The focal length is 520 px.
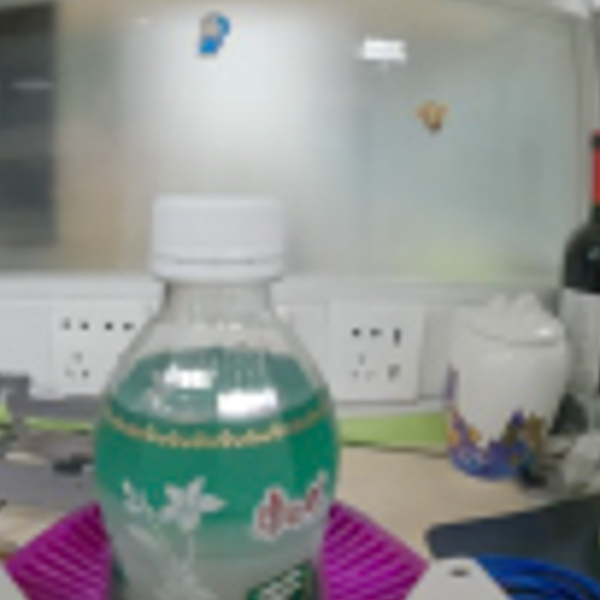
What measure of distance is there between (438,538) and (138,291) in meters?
0.30

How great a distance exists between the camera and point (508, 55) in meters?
0.42

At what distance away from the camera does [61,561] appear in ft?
0.32

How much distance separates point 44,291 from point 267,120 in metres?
0.24

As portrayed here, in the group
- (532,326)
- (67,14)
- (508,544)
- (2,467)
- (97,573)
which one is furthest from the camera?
(67,14)

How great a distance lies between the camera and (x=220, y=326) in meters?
0.10

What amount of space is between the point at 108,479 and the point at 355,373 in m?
0.34

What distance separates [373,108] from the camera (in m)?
0.42

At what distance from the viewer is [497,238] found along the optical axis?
1.509 feet

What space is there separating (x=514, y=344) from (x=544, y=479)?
0.409 feet

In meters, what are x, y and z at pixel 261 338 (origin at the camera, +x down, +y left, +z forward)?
(0.008, 0.008, 0.107)

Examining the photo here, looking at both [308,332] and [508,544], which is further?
[308,332]

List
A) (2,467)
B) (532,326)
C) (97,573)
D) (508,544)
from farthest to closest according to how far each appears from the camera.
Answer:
1. (532,326)
2. (508,544)
3. (2,467)
4. (97,573)

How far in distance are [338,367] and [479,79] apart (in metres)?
0.29

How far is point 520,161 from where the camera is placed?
445 millimetres

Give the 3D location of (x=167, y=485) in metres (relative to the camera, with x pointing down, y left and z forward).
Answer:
(0.036, 0.025, 0.094)

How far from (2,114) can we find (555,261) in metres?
0.55

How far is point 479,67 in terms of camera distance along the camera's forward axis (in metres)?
0.42

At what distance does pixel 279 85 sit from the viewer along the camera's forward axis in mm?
408

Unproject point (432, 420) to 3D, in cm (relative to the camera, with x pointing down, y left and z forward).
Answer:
(10.7, -12.2, 44.5)

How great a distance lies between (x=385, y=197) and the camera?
44.0cm

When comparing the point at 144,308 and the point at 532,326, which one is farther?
the point at 144,308

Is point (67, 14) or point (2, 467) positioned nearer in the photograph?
point (2, 467)
